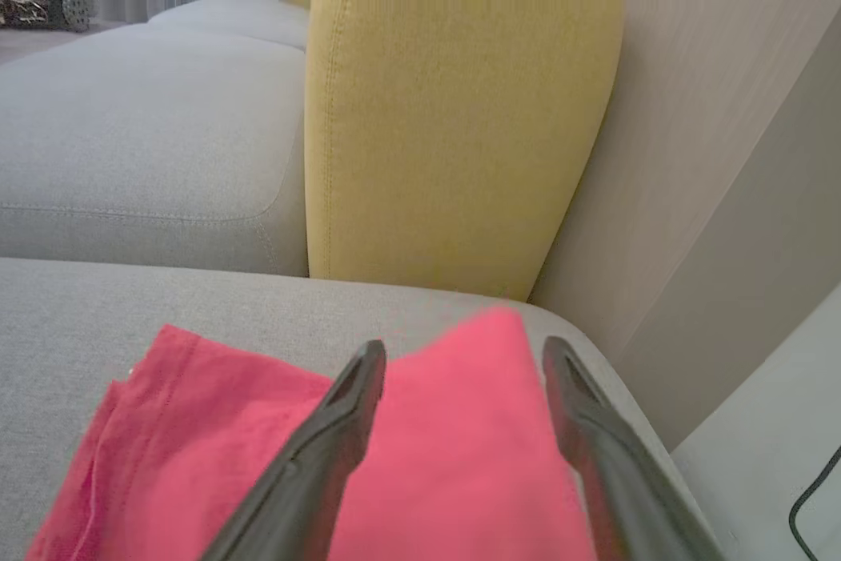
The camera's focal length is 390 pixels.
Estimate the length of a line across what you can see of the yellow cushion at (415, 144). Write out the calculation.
Physical size ≈ 29.9 cm
Endpoints: (305, 141), (589, 150)
Size in pixels = √((589 - 305)² + (150 - 141)²) = 284 px
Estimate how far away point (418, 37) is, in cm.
32.4
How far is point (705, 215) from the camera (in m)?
0.328
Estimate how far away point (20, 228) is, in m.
0.385
